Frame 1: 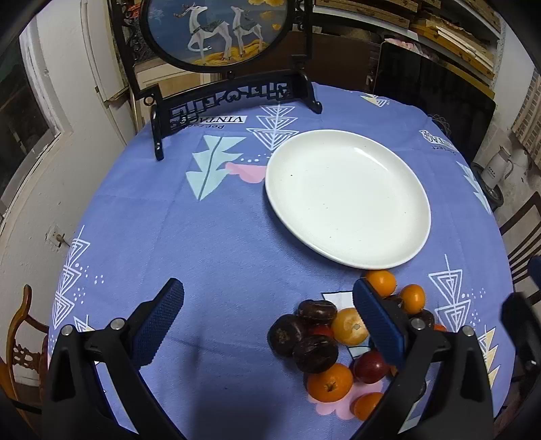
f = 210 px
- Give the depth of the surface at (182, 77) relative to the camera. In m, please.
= 0.924
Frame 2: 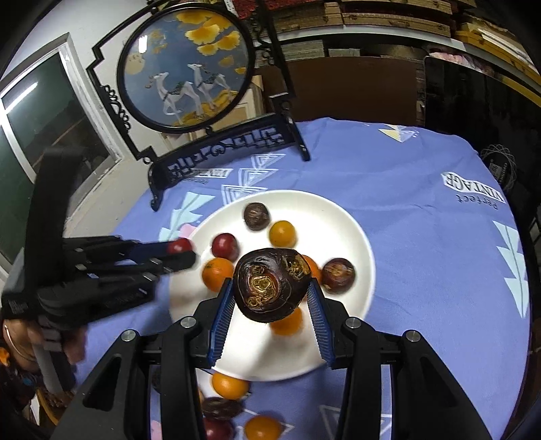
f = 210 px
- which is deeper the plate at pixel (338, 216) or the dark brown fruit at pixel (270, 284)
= plate
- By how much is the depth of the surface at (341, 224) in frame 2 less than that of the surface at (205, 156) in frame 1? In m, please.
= 0.094
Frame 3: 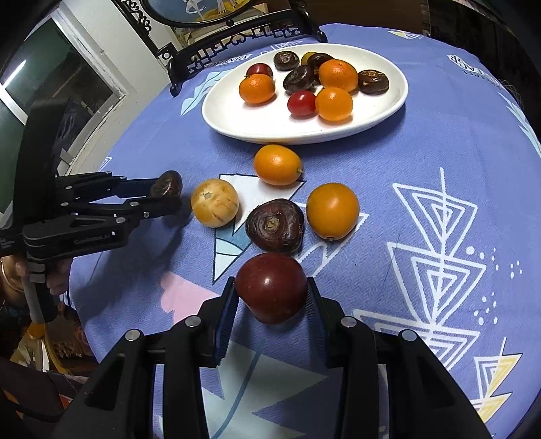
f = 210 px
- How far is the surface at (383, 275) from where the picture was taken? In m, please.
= 0.123
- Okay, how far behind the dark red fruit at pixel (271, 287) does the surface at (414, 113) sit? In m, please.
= 0.066
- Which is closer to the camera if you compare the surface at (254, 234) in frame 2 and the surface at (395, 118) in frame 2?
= surface at (254, 234) in frame 2
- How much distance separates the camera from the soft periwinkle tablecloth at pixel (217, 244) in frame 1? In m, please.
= 0.258
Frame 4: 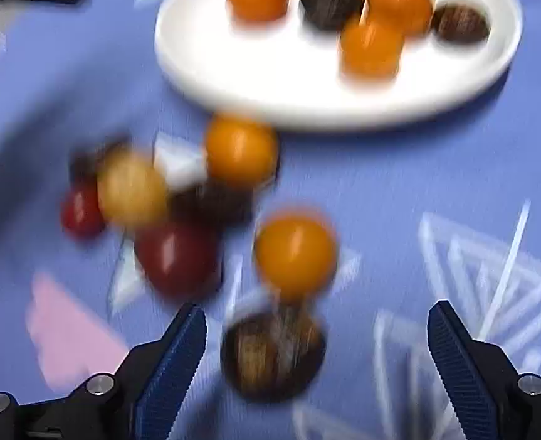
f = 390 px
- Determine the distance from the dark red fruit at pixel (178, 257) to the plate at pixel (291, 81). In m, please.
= 0.130
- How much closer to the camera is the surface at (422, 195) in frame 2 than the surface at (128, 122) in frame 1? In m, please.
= 0.847
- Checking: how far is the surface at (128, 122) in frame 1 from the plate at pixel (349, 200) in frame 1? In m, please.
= 1.542
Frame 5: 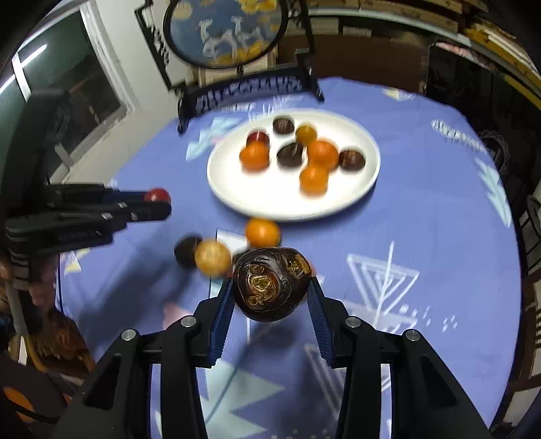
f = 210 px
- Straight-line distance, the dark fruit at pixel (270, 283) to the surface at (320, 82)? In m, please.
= 0.657
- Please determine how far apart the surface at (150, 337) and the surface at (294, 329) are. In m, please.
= 0.147
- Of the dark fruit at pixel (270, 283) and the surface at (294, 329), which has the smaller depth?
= dark fruit at pixel (270, 283)
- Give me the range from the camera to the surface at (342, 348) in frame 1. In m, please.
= 0.186
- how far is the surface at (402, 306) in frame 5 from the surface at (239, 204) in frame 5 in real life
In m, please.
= 0.224
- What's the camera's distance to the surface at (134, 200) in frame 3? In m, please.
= 0.138
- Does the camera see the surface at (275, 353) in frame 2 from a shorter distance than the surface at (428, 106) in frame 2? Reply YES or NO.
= YES
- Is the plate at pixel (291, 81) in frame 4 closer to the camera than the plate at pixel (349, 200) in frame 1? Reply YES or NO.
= YES
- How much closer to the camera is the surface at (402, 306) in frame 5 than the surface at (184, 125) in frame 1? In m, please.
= 0.236
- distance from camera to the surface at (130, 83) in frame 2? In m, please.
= 0.285
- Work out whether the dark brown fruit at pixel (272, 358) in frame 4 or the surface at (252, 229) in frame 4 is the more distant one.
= surface at (252, 229) in frame 4
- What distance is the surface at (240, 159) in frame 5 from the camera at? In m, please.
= 0.294
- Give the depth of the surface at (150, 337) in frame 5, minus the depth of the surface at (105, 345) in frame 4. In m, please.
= -0.114
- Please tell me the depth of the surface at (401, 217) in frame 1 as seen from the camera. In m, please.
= 0.267
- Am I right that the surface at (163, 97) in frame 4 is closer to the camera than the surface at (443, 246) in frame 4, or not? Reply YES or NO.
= NO
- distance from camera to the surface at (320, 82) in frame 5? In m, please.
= 0.518
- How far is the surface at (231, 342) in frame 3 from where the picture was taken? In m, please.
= 0.135
